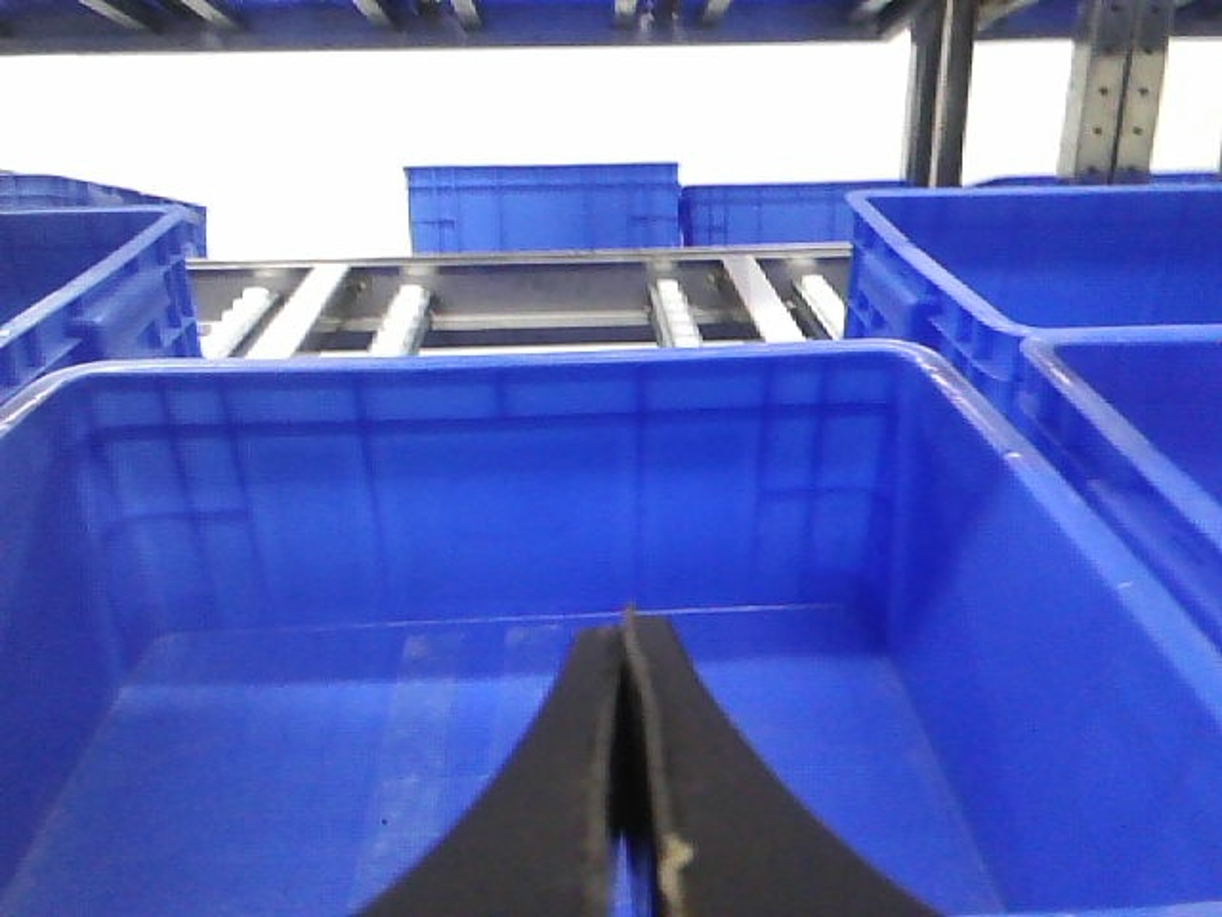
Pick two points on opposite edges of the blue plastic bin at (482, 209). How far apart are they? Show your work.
True span: about 36.6 cm
Edge pixels: (410, 210), (677, 204)
Apparent span = sqrt((677 - 410)^2 + (210 - 204)^2) = 267 px
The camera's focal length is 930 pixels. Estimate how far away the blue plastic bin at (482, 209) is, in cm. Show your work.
Depth = focal length * true span / apparent span = 930 * 36.6 / 267 = 127.5 cm
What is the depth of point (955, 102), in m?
1.454
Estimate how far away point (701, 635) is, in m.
0.500
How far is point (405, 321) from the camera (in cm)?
97.9
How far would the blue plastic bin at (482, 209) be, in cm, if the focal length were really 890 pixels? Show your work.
Depth = focal length * true span / apparent span = 890 * 36.6 / 267 = 122.0 cm
